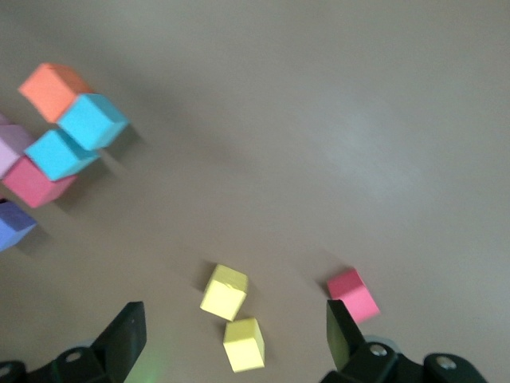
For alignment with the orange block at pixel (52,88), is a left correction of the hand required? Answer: Yep.
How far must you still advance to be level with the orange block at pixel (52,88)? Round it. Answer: 0.30 meters in the pointing direction.
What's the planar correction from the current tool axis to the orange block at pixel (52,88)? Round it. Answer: The gripper should go 0.28 meters to the left and 0.18 meters up.
